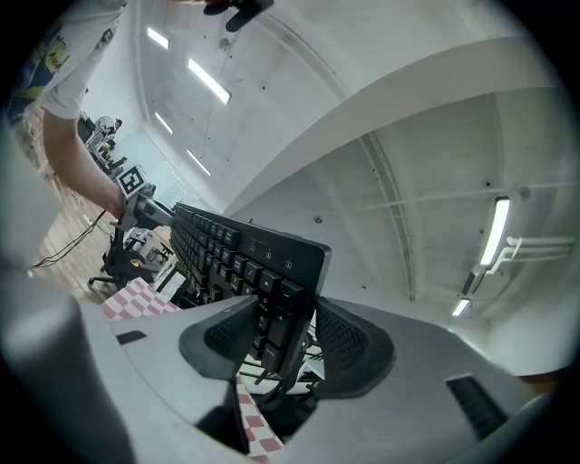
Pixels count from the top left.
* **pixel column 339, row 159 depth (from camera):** 2.31 m
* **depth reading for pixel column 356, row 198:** 2.72 m
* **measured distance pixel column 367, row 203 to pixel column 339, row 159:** 1.08 m
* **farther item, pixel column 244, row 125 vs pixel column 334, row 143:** Pixel column 244, row 125
